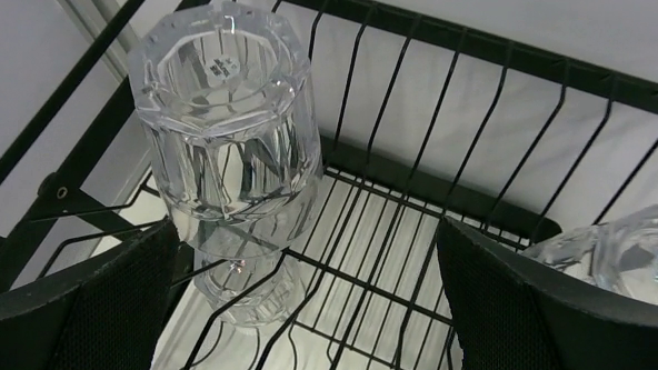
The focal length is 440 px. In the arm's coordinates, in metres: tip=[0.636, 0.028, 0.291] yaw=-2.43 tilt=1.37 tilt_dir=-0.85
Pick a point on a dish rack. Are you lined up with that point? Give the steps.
Dish rack: pixel (362, 360)
Spot straight below the gripper: (322, 332)
Gap right in the picture ≈ 0.034 m
Gap up in the picture ≈ -0.022 m
Picture right, in the arm's axes = (cos(yaw), sin(yaw)) = (cos(-2.43), sin(-2.43)) = (-0.757, -0.653)
Picture up, in the arm's axes = (-sin(yaw), cos(yaw)) = (0.653, -0.757)
Move = gap right × picture right + gap up × picture up = 0.034 × (-0.757, -0.653) + (-0.022) × (0.653, -0.757) = (-0.040, -0.006) m
Target = tip + move = (0.636, 0.028) + (-0.040, -0.006) = (0.596, 0.022) m
Length of the move = √((-0.040)² + (-0.006)²) = 0.040 m
Lined up (within 0.02 m)? 0.040 ≥ 0.02, so no
